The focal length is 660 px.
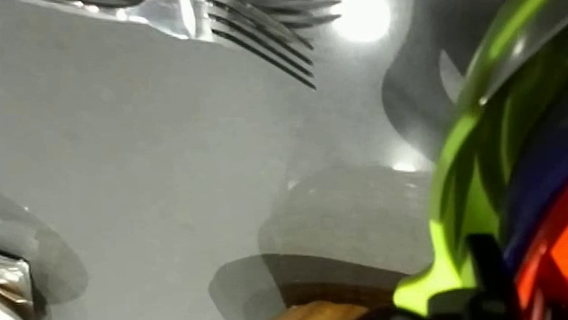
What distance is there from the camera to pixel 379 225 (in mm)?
315

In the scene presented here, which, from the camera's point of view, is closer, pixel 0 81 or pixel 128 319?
pixel 0 81

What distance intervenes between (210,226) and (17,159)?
105mm

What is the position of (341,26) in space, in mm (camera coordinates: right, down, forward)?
(21, -46, 234)

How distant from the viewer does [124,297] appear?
47.5 centimetres

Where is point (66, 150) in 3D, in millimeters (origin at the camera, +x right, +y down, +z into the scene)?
(-106, -4, 350)

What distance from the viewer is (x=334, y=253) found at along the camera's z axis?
13.68 inches

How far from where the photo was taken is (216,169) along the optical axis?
323 millimetres

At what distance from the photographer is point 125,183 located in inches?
14.08

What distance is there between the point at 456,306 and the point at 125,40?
0.622 feet

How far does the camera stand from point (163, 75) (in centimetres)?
28.4

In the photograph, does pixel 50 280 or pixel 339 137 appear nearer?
pixel 339 137

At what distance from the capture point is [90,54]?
28.9cm

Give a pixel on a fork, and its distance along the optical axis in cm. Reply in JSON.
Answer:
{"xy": [173, 9], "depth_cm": 24.9}

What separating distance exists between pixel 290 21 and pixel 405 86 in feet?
0.156

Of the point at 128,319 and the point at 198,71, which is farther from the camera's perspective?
the point at 128,319

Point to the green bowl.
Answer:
[448, 185]

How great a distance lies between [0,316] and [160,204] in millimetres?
189

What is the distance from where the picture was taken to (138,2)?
0.831 ft
